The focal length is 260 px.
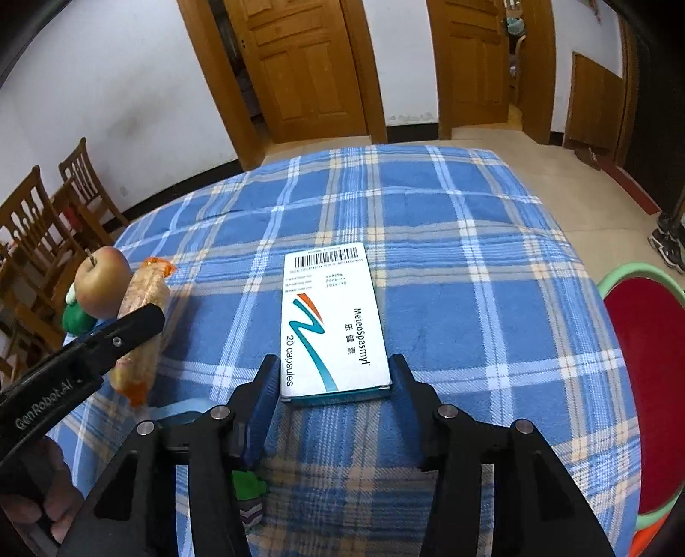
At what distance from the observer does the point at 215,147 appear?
144.4cm

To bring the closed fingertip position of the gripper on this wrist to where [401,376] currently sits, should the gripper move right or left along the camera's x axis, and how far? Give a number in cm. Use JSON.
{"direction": "right", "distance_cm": 2.5}

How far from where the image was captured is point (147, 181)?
153.8cm

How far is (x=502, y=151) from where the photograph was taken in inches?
50.09

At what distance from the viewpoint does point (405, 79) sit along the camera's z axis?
1135 millimetres

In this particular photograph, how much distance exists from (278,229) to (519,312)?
184 millimetres

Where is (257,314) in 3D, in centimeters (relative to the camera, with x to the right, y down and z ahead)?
(-5.0, 1.4, 16.2)

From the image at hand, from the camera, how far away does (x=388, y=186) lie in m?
0.21

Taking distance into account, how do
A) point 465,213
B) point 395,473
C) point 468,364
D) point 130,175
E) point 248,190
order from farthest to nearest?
point 130,175, point 248,190, point 465,213, point 468,364, point 395,473

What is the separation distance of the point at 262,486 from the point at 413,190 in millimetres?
229

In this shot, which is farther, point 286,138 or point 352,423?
point 286,138

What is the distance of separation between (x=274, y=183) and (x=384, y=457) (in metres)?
0.26

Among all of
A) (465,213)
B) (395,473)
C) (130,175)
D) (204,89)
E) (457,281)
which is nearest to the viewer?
(395,473)

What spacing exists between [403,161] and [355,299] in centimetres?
17.7

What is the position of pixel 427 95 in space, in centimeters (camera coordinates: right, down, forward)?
(55.1, -119.9, 121.0)

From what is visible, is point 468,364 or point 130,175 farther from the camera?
point 130,175

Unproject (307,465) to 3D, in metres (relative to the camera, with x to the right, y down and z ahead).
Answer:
(-0.014, 0.080, 0.103)

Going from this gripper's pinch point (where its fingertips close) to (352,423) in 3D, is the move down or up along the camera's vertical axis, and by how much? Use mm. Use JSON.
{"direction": "down", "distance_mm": 24}

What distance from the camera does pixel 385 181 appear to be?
219 millimetres

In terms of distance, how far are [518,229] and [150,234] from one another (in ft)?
1.29

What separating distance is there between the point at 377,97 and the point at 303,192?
1.50 m

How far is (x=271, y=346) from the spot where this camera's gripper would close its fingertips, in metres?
0.04

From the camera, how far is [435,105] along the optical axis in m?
1.26

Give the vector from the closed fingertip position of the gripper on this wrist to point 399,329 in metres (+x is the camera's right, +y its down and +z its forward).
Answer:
(0.032, -0.017, 0.008)

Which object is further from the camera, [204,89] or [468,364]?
[204,89]

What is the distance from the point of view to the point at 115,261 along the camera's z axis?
0.584 feet

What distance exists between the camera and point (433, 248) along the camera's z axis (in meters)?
0.17
